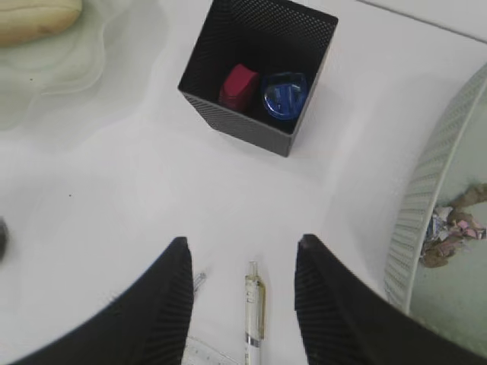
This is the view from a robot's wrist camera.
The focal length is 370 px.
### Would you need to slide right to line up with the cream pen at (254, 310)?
Yes.

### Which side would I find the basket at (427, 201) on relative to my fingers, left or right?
Right.

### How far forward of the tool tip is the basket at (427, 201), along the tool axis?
9.0cm.

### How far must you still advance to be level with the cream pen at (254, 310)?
12.5cm.

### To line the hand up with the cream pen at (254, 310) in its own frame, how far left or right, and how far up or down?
1.2cm to the right / 15.4cm down.

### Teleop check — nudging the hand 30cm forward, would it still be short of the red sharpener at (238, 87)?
No.

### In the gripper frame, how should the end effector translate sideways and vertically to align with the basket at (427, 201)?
11.1cm to the right / 3.6cm down.

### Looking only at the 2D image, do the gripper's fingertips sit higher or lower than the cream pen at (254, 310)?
Higher.

